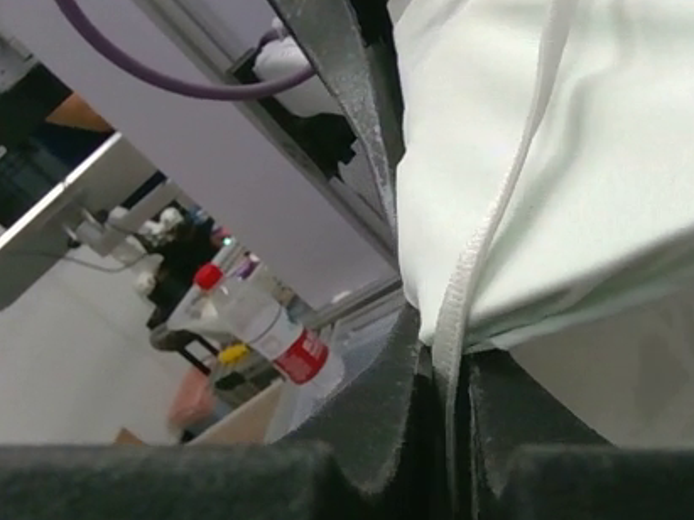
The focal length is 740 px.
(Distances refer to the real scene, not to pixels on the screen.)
> distance from pixel [394, 36] to pixel [252, 377]?
They're about 1.24 meters apart.
> From where this photo was taken, how far away is pixel [394, 36]?
That's 0.18 meters.
> is pixel [252, 377] more distant from the lens than pixel [578, 255]
Yes
> Which of these is closer to the viewer: pixel [53, 409] or pixel [184, 26]?
The closer one is pixel [184, 26].
> What is the depth value of pixel [70, 367]?
Looks like 2.75 meters.
> Quick one: depth of pixel [122, 402]?
Depth: 2.81 meters.
> What is the direct line distance between pixel [53, 409] and pixel [70, 367]?
Estimated: 0.16 meters.
